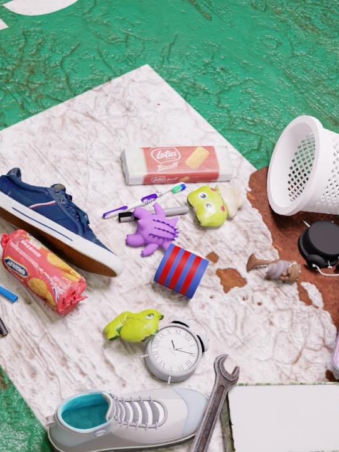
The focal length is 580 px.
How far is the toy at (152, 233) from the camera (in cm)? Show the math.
Endpoints: (153, 205), (153, 253)
Physical size ≈ 8.9 cm
Size in pixels = 253 - 205 = 48 px
Distance = focal length · physical size / size in pixels = 580 · 8.9 / 48 = 107.5 cm
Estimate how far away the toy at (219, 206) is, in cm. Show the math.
Endpoints: (195, 215), (239, 191)
Physical size ≈ 9.8 cm
Size in pixels = √((239 - 195)² + (215 - 191)²) = 50 px
Distance = focal length · physical size / size in pixels = 580 · 9.8 / 50 = 113.7 cm
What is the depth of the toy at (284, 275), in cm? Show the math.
Endpoints: (247, 263), (300, 273)
Physical size ≈ 10.2 cm
Size in pixels = √((300 - 247)² + (273 - 263)²) = 54 px
Distance = focal length · physical size / size in pixels = 580 · 10.2 / 54 = 109.6 cm
